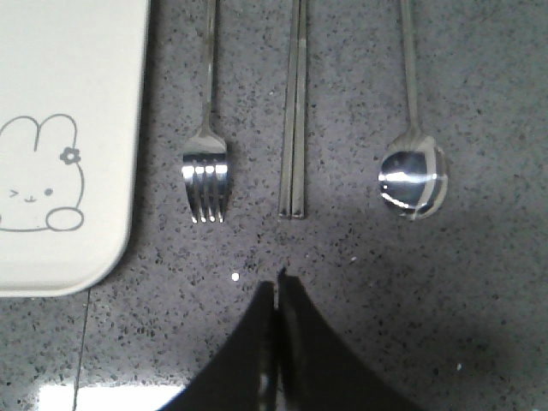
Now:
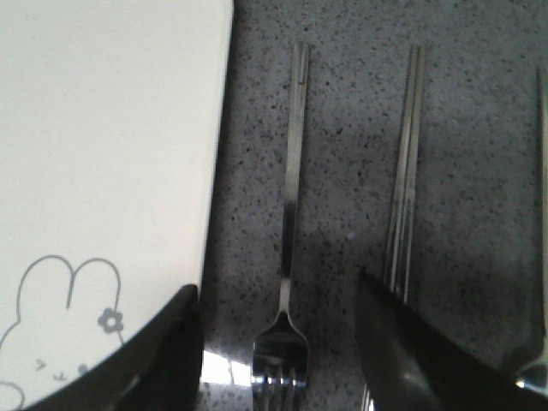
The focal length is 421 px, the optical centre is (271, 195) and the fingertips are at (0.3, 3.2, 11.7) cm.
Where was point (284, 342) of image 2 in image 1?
[209, 151]
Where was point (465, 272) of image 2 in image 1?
[351, 94]
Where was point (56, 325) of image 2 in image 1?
[26, 164]
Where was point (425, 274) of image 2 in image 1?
[319, 98]
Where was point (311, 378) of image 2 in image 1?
[235, 179]
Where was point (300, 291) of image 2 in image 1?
[222, 122]
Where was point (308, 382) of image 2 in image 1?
[232, 180]
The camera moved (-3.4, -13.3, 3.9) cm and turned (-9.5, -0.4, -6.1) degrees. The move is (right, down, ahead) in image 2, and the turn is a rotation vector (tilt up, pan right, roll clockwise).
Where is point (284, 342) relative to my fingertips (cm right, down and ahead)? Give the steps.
Match in image 1: (209, 151)
Lens distortion: small
Without the rotation = (209, 151) rotated by (9.5, 0.4, 6.1) degrees = (219, 72)
Parallax in y = 72 - 342 = -270 px
Pixels from centre = 72 - 195 = -123 px
Depth = (focal length * move down - pixels from centre * move ahead) / parallax = (421 * (-13.3) - (-123) * 3.9) / (-270) = (-5599.3 - (-479.7)) / (-270) = -5119.6 / (-270) = 19.0 cm
Right of the camera = (x - centre x) * depth / focal length = (284 - 271) * 19.0 / 421 = 0.6 cm
Down from the camera = (y - centre y) * depth / focal length = (342 - 195) * 19.0 / 421 = 6.6 cm
Offset = (right, down, depth) - fingertips = (0.6, 6.6, 19.0) - (0.3, 3.2, 11.7) = (0.3, 3.4, 7.3) cm
Would the fingertips close on that exact spot? no
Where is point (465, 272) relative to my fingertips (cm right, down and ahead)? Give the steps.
Match in image 1: (351, 94)
Lens distortion: small
Without the rotation = (351, 94) rotated by (9.5, 0.4, 6.1) degrees = (373, 26)
Parallax in y = 26 - 272 = -246 px
Pixels from centre = 26 - 195 = -169 px
Depth = (focal length * move down - pixels from centre * move ahead) / parallax = (421 * (-13.3) - (-169) * 3.9) / (-246) = (-5599.3 - (-659.1)) / (-246) = -4940.2 / (-246) = 20.1 cm
Right of the camera = (x - centre x) * depth / focal length = (465 - 271) * 20.1 / 421 = 9.3 cm
Down from the camera = (y - centre y) * depth / focal length = (272 - 195) * 20.1 / 421 = 3.7 cm
Offset = (right, down, depth) - fingertips = (9.3, 3.7, 20.1) - (0.3, 3.2, 11.7) = (9.0, 0.5, 8.4) cm
Would the fingertips close on that exact spot? no
